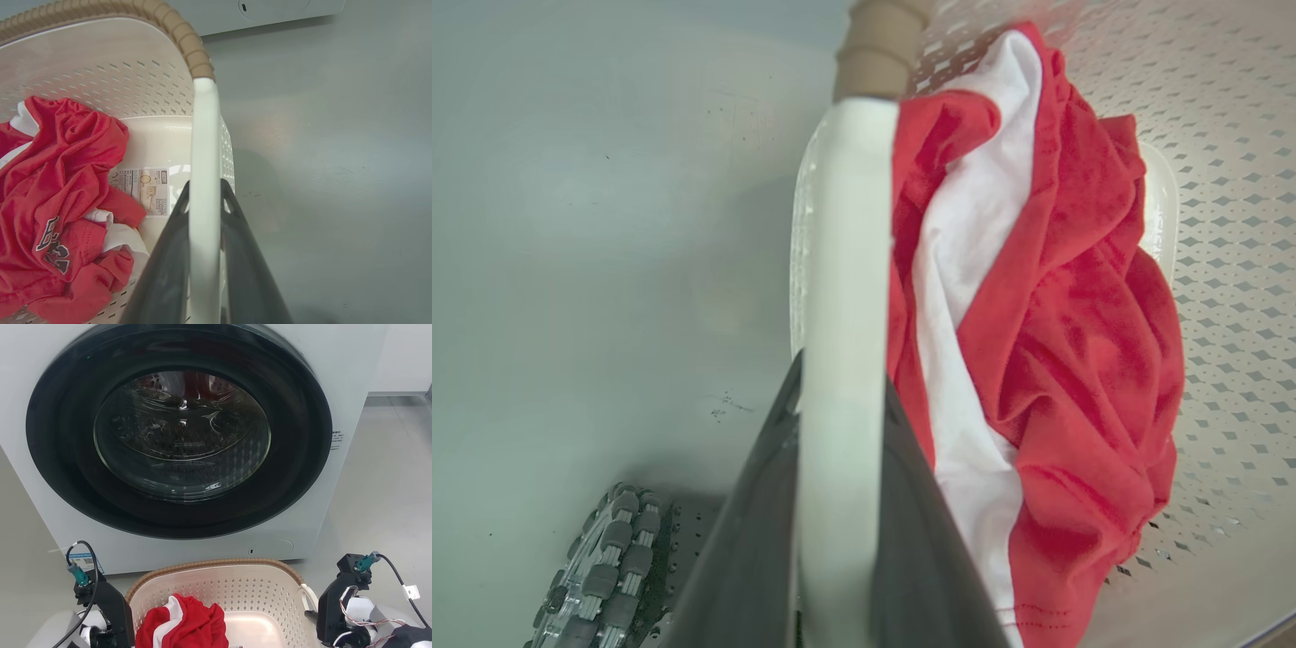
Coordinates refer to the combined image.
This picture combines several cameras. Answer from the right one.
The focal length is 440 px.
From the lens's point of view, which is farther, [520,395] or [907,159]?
[520,395]

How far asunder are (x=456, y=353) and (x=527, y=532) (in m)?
0.171

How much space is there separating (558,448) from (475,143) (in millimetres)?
245

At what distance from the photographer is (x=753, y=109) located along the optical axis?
0.326 metres

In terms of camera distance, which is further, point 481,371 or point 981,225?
point 481,371

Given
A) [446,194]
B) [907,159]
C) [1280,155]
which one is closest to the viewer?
[907,159]

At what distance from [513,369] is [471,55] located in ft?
0.748

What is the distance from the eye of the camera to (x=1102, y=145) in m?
0.151

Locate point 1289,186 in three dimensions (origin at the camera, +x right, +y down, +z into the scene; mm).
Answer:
(205, -66, 217)

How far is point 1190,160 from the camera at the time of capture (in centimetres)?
23.7

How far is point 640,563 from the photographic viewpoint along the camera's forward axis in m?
0.288

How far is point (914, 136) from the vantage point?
11.2 cm

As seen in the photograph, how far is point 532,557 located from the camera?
0.362 metres

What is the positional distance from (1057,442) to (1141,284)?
0.231ft

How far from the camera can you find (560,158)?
313 millimetres

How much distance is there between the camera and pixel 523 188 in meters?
0.307

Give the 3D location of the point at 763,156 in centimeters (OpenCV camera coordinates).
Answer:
(-7.8, -13.1, 34.4)

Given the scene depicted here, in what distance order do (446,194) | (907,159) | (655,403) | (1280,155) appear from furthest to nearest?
1. (655,403)
2. (446,194)
3. (1280,155)
4. (907,159)

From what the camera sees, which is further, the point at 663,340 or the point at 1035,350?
the point at 663,340

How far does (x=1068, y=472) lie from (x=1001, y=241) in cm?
7.6

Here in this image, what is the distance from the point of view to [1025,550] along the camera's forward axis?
0.148 meters

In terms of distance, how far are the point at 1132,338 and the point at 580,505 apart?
440 millimetres

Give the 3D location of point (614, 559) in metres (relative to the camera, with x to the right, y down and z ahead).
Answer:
(-0.172, 0.163, 0.282)
